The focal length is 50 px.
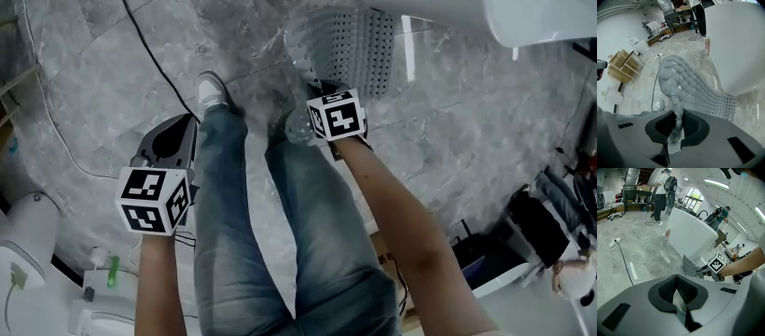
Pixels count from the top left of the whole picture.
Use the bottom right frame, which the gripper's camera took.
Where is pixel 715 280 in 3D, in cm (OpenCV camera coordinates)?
(21.0, 16.7, 24.8)

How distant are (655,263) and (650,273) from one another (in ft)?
0.435

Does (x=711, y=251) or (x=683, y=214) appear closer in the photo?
(x=683, y=214)

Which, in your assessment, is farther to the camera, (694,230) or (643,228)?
(643,228)

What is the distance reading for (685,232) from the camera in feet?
2.108

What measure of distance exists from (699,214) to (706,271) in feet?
4.726

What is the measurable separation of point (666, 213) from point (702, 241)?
3.025m

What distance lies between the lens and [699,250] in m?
0.623

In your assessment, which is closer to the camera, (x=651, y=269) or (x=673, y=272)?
(x=651, y=269)

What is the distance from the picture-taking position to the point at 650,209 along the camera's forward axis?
5.543 ft

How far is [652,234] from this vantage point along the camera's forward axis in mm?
843

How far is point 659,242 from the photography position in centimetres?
80.3

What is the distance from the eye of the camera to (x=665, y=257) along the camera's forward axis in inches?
27.21

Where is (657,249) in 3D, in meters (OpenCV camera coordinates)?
(-0.354, -0.033, 0.705)

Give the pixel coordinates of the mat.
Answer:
[689,266]

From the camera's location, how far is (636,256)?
0.478 meters

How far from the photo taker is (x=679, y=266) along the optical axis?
71.6 centimetres

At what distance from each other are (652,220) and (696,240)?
4.827 feet
